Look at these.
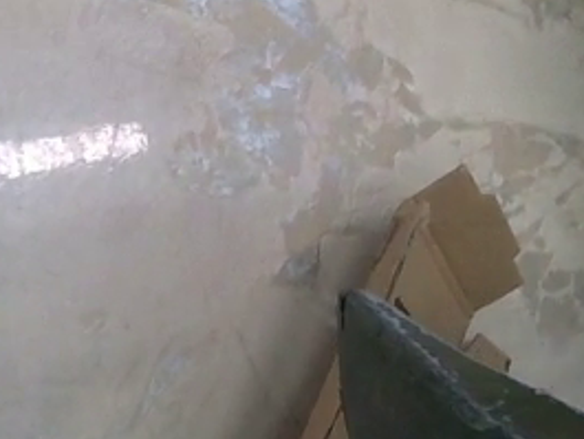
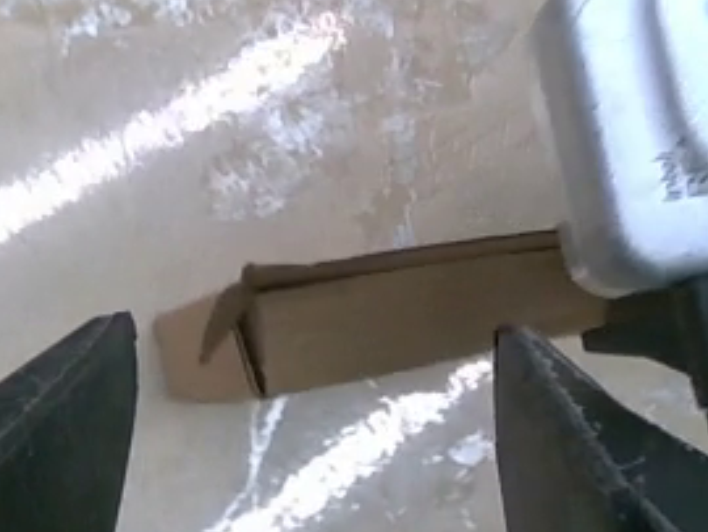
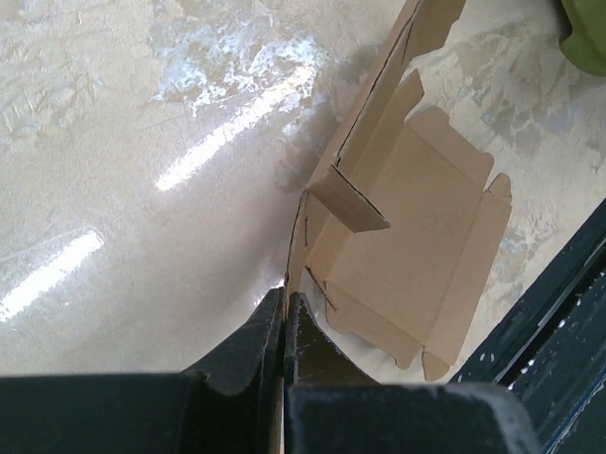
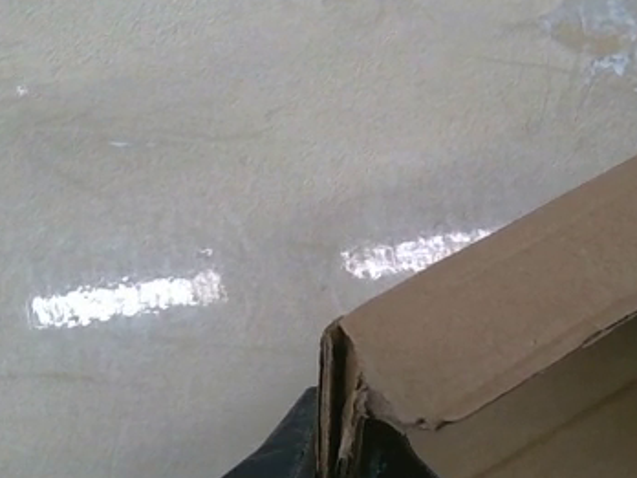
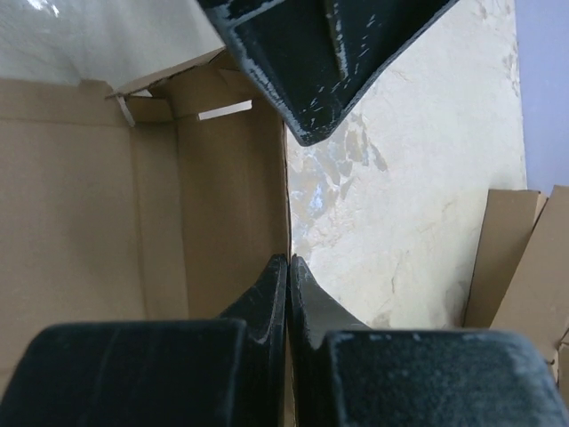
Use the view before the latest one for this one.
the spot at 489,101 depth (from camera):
21.3 cm
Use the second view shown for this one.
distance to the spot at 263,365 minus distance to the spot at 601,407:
12.7 cm
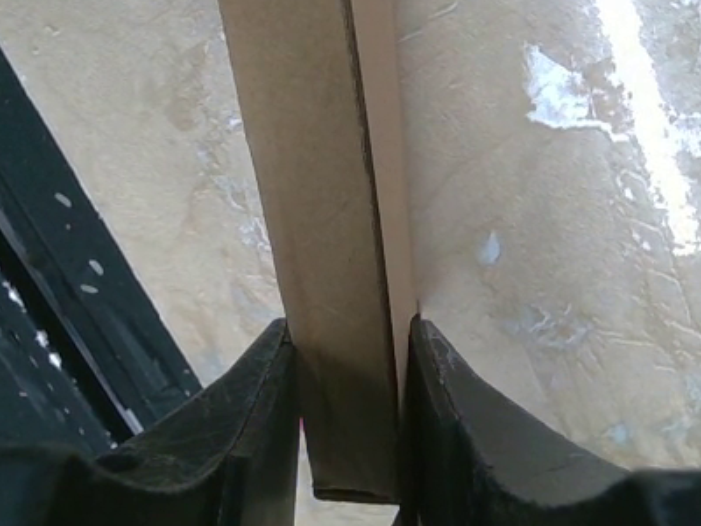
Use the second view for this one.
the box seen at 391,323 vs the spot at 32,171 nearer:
the box seen at 391,323
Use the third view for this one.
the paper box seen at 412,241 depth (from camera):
25.9 cm
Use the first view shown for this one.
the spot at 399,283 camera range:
31.5 cm
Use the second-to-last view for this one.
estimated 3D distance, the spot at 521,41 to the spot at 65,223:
63.5 cm
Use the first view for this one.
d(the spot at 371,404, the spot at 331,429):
15.0 cm
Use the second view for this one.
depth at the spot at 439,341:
24.5 cm
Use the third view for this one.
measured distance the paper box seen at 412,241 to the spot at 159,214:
16.0 cm
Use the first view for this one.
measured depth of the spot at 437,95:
37.7 cm
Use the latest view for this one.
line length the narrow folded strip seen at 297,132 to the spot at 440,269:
10.4 cm
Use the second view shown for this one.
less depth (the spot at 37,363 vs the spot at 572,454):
the spot at 572,454
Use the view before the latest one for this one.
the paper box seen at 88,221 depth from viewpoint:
19.1 cm
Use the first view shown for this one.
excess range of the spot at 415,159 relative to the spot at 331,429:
8.8 cm
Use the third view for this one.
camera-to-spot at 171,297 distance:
22.1 cm
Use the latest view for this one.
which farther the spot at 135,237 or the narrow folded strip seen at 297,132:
the spot at 135,237
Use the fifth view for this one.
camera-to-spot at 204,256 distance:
19.8 cm
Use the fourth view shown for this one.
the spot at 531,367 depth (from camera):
9.7 cm
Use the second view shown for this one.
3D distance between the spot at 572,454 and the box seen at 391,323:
14.5 cm
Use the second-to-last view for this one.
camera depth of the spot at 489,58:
46.9 cm
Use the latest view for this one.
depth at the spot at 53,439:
25.1 cm
